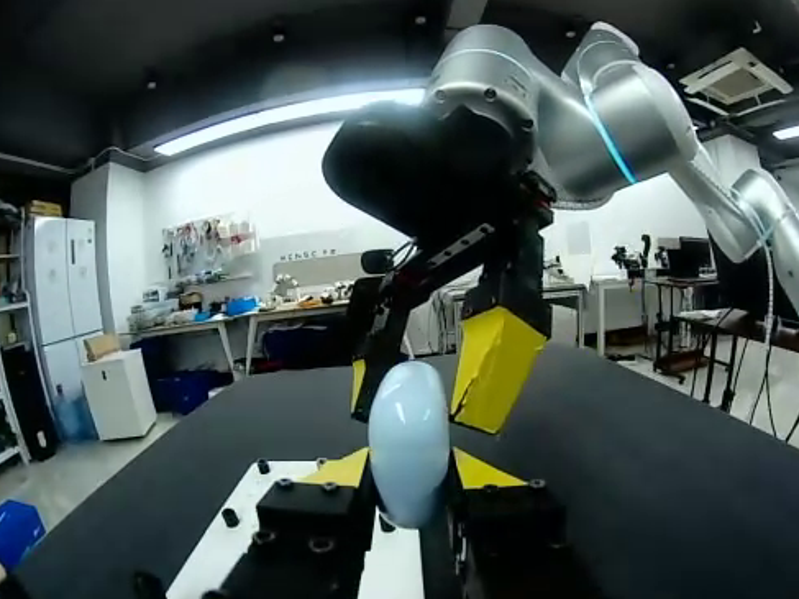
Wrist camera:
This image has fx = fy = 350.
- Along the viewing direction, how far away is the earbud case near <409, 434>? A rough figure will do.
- 10 centimetres
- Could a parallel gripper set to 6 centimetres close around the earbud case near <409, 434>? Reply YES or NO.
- YES
